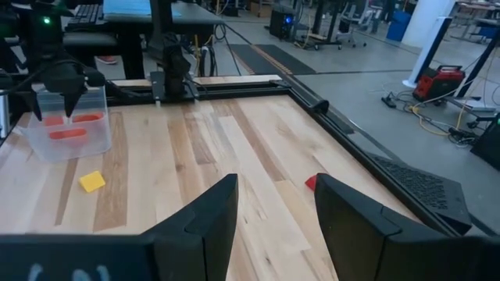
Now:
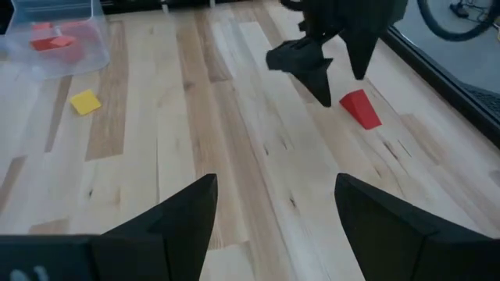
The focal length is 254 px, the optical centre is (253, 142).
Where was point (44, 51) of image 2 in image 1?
[59, 139]
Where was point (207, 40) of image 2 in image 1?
[193, 130]
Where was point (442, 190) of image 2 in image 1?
hidden
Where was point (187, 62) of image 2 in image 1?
[177, 148]
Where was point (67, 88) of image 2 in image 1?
[74, 169]
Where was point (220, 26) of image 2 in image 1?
[203, 118]
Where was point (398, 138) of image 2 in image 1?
hidden
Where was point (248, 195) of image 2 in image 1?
[233, 256]
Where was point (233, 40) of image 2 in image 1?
[214, 130]
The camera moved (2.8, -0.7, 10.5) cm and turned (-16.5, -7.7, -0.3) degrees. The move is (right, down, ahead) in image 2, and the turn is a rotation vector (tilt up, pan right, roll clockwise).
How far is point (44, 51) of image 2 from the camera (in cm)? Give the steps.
Same point in image 1: (59, 139)
Lens distortion: small
Without the rotation = (59, 139) rotated by (16.5, 7.7, 0.3) degrees = (102, 66)
Parallax in x = 102 − 44 = 58 px
Pixels from centre = 102 − 253 = -151 px
Depth = (focal length × move right − pixels from centre × move ahead) ÷ parallax = (254 × 2.8 − (-151) × 10.5) ÷ 58 = (711.2 − (-1585.5)) ÷ 58 = 2296.7 ÷ 58 = 39.6 cm
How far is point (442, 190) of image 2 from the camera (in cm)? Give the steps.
Same point in image 1: hidden, so can't triangulate
Depth by eye ≈ 30.0 cm
